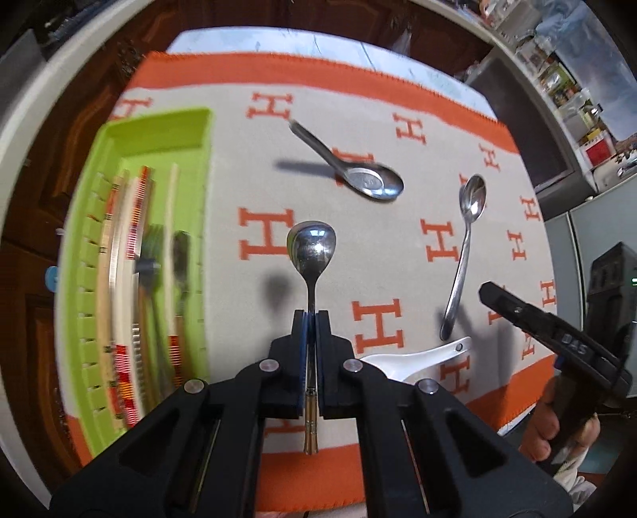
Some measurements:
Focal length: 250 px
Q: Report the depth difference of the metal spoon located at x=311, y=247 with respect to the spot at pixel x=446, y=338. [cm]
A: -7.0 centimetres.
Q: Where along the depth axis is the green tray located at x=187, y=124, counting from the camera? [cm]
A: 17.5 centimetres.
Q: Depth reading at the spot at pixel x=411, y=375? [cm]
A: 19.1 centimetres.
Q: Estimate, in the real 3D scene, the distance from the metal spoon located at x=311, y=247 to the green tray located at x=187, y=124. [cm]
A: 16.0 centimetres.
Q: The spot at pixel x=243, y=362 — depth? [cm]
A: 16.9 centimetres.
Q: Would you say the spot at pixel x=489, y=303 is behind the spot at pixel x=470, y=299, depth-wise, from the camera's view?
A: No.
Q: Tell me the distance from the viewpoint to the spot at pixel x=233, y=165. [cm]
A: 20.7 centimetres.
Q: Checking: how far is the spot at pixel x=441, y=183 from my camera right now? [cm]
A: 25.6 centimetres.
